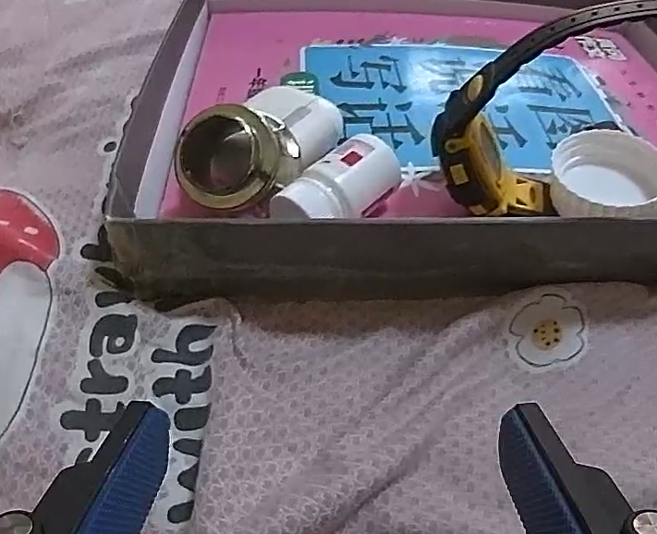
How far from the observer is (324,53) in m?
0.305

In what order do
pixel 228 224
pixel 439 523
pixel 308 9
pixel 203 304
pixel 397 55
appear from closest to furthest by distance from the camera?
pixel 439 523, pixel 228 224, pixel 203 304, pixel 397 55, pixel 308 9

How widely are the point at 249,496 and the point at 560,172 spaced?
16.1 cm

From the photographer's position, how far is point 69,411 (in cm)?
16.4

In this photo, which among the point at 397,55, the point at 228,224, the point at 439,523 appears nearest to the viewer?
the point at 439,523

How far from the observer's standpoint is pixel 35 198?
22.5cm

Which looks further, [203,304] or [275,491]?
[203,304]

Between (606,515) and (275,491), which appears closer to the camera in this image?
(606,515)

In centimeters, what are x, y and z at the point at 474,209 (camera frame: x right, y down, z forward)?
(5.4, -2.1, 20.7)

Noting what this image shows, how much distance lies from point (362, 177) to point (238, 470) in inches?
4.23

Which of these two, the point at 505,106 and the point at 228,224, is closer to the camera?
the point at 228,224

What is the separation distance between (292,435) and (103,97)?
0.683ft

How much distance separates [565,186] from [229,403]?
142 millimetres

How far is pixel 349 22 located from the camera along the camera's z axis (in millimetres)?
331

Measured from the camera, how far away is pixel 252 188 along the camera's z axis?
0.188 m

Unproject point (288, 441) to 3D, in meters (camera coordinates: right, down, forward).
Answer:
(-0.012, 0.052, 0.166)

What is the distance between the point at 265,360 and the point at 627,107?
0.246m

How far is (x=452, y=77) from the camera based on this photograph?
289 mm

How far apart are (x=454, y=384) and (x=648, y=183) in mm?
112

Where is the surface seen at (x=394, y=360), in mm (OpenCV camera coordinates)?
(22, 32, 190)

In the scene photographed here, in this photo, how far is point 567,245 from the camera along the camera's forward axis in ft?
0.615

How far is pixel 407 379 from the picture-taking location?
0.184 metres

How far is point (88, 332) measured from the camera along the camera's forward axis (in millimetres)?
183
